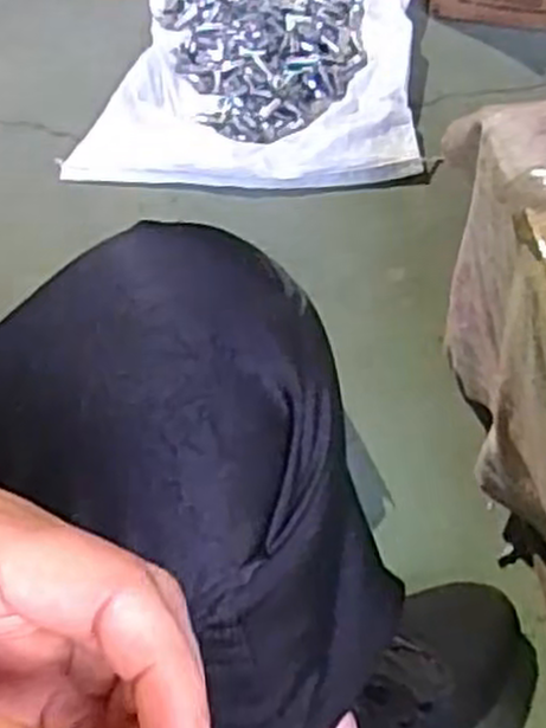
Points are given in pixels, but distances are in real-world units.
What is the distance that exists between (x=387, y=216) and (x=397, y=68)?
0.655 ft

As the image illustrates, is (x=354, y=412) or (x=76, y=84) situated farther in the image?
(x=76, y=84)

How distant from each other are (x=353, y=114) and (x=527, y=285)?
555 mm

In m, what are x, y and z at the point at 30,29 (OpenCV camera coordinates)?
(-0.322, -0.446, 1.184)

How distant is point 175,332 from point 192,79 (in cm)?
82.9

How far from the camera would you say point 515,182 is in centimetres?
52.1

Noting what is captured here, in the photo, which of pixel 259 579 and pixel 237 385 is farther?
pixel 259 579

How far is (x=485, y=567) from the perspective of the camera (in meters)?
0.708

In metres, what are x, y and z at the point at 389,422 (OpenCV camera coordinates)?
(0.101, 0.048, 0.795)

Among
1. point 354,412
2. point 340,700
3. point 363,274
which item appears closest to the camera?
point 340,700

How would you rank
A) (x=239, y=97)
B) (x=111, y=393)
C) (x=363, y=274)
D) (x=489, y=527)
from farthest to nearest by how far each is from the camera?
(x=239, y=97) → (x=363, y=274) → (x=489, y=527) → (x=111, y=393)

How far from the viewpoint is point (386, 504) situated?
2.453 ft

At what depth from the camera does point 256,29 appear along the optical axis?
108.0cm

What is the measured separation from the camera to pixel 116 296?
1.109 feet

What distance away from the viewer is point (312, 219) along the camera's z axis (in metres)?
0.953

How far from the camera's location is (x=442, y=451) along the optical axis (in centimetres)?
76.5

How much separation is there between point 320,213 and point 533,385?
0.462 metres

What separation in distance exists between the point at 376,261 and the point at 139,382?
0.613 m

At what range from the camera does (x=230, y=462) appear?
343 millimetres

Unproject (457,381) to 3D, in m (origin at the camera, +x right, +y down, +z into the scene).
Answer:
(0.157, 0.014, 0.770)

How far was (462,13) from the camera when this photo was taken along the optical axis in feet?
3.601

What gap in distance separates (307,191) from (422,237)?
0.140 metres

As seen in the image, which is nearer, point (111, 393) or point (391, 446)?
point (111, 393)
